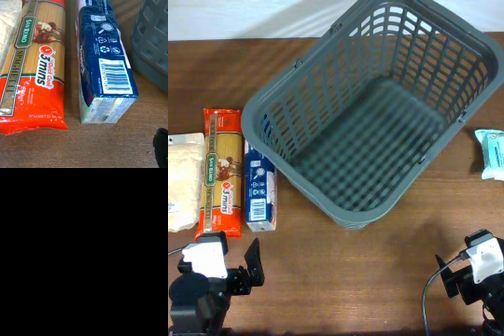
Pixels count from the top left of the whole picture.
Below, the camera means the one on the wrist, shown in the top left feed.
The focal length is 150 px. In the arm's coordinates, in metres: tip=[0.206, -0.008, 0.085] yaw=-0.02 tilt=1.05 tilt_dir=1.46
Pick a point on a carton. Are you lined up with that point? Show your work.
Carton: at (104, 65)
Spot straight below the gripper: (67, 159)
Error right in the picture ~ 0.030 m
Error up in the picture ~ 0.086 m
Picture right, in the arm's axes = (cos(yaw), sin(yaw)) = (cos(-0.02), sin(-0.02)) = (1.000, -0.020)
Picture up, in the arm's axes = (-sin(yaw), cos(yaw)) = (0.020, 1.000)
Move = error right * picture right + error up * picture up = 0.030 * (1.000, -0.020) + 0.086 * (0.020, 1.000) = (0.032, 0.085) m
Goal = tip + move = (0.206, -0.008) + (0.032, 0.085) = (0.238, 0.077) m
Distance to move = sqrt(0.032**2 + 0.085**2) = 0.091 m
Lined up (within 0.02 m)? 0.091 >= 0.02, so no
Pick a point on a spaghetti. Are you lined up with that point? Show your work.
Spaghetti: at (31, 70)
Spot straight below the gripper: (67, 159)
Error right in the picture ~ -0.055 m
Error up in the picture ~ 0.104 m
Picture right, in the arm's axes = (cos(yaw), sin(yaw)) = (cos(-0.02), sin(-0.02)) = (1.000, -0.020)
Picture up, in the arm's axes = (-sin(yaw), cos(yaw)) = (0.020, 1.000)
Move = error right * picture right + error up * picture up = -0.055 * (1.000, -0.020) + 0.104 * (0.020, 1.000) = (-0.053, 0.105) m
Goal = tip + move = (0.206, -0.008) + (-0.053, 0.105) = (0.153, 0.097) m
Distance to move = sqrt((-0.053)**2 + 0.105**2) = 0.118 m
Lined up (within 0.02 m)? 0.118 >= 0.02, so no
